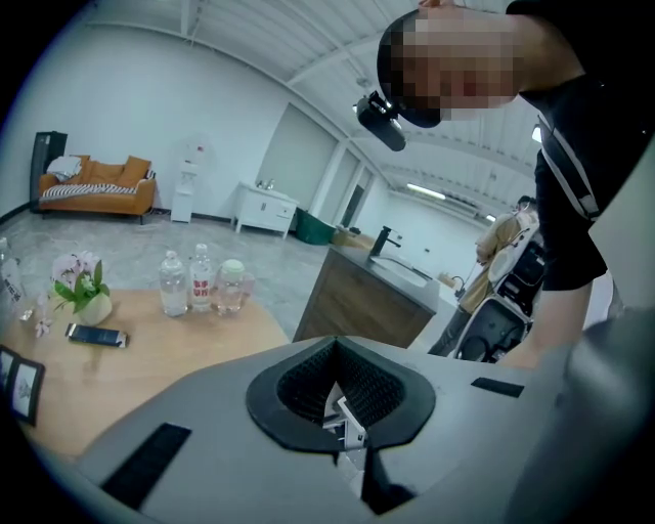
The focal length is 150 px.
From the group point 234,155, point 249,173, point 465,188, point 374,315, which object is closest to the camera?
point 374,315

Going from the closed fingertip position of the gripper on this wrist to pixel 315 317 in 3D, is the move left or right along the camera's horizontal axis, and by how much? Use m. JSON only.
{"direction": "left", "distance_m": 0.076}

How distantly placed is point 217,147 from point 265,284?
2.380 m

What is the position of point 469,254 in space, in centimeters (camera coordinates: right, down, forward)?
(425.9, -17.7, 377.6)

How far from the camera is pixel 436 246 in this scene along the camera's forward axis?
14.444 feet

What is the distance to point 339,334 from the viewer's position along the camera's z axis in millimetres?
628

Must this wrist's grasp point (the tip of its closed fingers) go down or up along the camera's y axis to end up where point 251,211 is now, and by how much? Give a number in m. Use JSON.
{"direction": "up", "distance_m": 0.869}

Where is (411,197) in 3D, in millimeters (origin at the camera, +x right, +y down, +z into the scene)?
(2704, -2086, 4538)

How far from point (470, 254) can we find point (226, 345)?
5714 mm

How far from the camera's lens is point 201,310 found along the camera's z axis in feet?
1.354

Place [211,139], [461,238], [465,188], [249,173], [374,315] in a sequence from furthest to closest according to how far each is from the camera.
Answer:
1. [461,238]
2. [465,188]
3. [249,173]
4. [211,139]
5. [374,315]

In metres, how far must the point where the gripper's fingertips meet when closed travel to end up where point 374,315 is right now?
0.476

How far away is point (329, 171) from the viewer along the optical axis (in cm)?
351.4

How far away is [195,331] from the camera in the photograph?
0.347m

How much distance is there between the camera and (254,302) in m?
0.578

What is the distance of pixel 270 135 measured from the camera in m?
2.272

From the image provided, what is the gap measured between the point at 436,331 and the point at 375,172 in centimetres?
469.0

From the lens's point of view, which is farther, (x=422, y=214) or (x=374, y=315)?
(x=422, y=214)

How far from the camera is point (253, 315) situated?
20.21 inches

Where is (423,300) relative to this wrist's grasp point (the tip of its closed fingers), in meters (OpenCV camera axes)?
(0.297, 0.079, 0.343)

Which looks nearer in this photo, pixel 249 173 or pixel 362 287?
pixel 362 287

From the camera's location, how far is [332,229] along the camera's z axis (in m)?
3.692

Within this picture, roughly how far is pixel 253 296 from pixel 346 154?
4177 mm

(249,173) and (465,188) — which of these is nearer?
(249,173)

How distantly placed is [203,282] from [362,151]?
15.525ft

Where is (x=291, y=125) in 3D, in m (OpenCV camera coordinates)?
(-0.768, -2.682, 2.441)

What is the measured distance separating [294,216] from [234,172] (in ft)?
5.026
